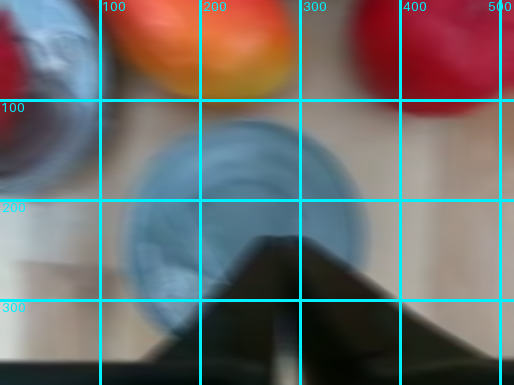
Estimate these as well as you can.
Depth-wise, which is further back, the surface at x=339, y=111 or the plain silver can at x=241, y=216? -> surface at x=339, y=111
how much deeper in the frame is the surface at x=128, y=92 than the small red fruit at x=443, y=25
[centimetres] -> 3.4
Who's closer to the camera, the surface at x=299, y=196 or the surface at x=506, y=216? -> surface at x=299, y=196
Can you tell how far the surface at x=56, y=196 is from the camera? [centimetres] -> 19.9
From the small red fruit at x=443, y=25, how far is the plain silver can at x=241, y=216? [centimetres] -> 9.5
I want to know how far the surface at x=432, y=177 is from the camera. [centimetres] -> 22.8
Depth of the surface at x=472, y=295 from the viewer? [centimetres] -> 22.9
